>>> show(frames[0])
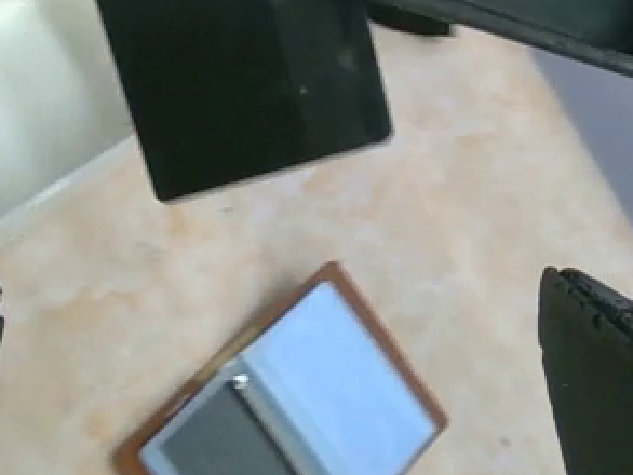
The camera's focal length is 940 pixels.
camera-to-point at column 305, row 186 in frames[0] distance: 21 inches.
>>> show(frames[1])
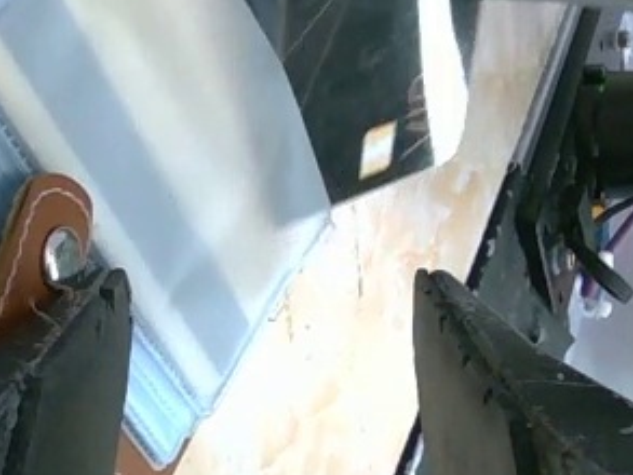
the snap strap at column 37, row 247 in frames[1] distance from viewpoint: 5 inches.
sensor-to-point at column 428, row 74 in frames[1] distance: 8 inches.
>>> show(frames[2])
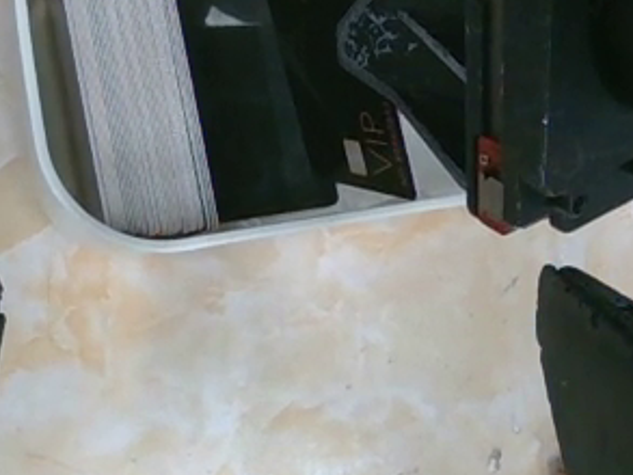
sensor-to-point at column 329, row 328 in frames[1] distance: 10 inches.
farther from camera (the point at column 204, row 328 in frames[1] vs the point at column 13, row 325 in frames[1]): The point at column 204, row 328 in frames[1].
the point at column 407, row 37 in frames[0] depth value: 26 inches.
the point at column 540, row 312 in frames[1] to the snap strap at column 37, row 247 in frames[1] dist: 13 inches.
